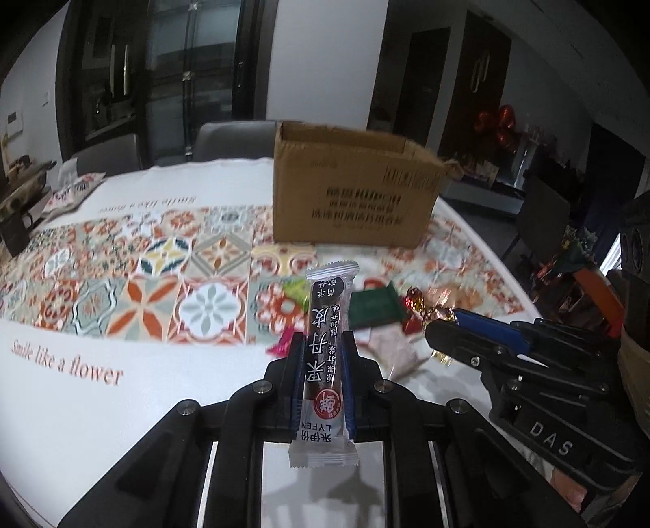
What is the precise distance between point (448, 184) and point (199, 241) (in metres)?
2.322

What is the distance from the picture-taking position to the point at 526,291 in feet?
4.830

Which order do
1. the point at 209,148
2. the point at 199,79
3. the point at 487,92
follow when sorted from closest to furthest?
the point at 209,148 → the point at 199,79 → the point at 487,92

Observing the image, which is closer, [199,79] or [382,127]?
[199,79]

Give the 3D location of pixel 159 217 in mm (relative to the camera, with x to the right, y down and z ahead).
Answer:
(-305, -110, 387)

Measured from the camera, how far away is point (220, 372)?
210mm

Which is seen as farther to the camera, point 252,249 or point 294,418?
point 252,249

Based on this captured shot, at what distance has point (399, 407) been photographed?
69 mm

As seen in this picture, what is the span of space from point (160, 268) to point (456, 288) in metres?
0.389

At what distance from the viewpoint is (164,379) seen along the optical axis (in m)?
0.191

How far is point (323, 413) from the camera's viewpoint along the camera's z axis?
9.9 centimetres

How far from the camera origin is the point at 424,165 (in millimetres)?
284

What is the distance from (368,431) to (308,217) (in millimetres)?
298

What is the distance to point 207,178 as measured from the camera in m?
0.527

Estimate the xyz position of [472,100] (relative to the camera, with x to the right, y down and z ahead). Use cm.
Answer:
(152.4, -177.8, 170.7)

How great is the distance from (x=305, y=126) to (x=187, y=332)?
355mm

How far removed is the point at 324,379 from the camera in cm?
10.8

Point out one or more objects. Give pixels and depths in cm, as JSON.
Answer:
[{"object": "candies", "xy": [418, 305], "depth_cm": 27.0}, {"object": "open cardboard box", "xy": [353, 190], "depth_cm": 30.7}, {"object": "long dark fruit-leather bar", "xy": [325, 358], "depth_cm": 11.2}]
